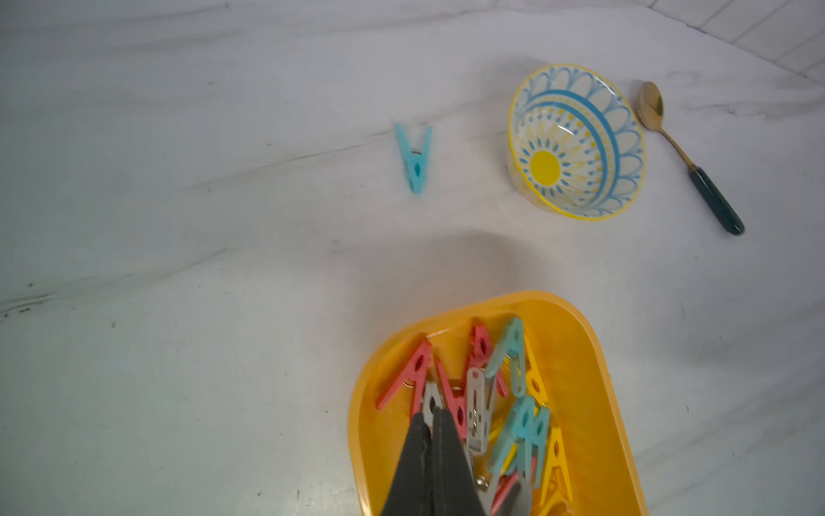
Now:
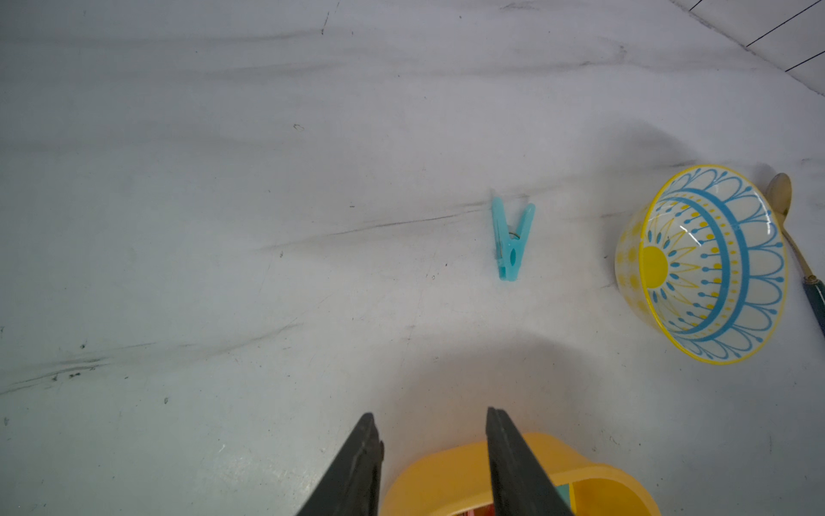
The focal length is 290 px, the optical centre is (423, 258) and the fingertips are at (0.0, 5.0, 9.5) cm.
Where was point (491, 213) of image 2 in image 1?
[396, 139]
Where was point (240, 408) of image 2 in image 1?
[184, 325]
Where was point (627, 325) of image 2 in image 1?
[535, 221]
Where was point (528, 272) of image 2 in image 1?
[437, 185]
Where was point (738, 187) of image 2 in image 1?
[591, 82]
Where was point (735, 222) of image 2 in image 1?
[600, 114]
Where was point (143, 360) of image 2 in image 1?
[88, 292]
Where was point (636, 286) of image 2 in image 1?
[532, 185]
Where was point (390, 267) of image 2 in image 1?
[311, 192]
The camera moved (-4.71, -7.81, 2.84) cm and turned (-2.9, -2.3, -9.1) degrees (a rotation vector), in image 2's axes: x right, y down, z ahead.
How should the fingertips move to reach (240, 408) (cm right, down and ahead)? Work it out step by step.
Same point in image 1: (184, 325)
Lens distortion: small
Without the rotation = (184, 325) rotated by (2.9, 2.3, 9.1) degrees = (198, 272)
Parallax in y = 272 - 408 = -136 px
Pixels from centre = 272 - 258 = 14 px
Depth = (focal length * move down - pixels from centre * move ahead) / parallax = (290 * (-7.81) - 14 * 2.84) / (-136) = (-2264.9 - 39.76) / (-136) = -2304.66 / (-136) = 16.9 cm
Right of the camera ≈ -10.8 cm
Down from the camera ≈ 8.2 cm
From the fingertips = (right, down, depth) - fingertips = (-10.8, 8.2, 16.9) - (0.0, 5.0, 9.5) = (-10.8, 3.2, 7.4) cm
Between the fingers? no
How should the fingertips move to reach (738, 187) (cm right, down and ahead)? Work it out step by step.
Same point in image 1: (591, 82)
Lens distortion: small, but non-square pixels can throw off triangulation
Estimated depth ≈ 19.8 cm
Right of the camera ≈ 21.6 cm
Down from the camera ≈ -4.6 cm
From the fingertips = (right, down, depth) - fingertips = (21.6, -4.6, 19.8) - (0.0, 5.0, 9.5) = (21.6, -9.6, 10.3) cm
Between the fingers? no
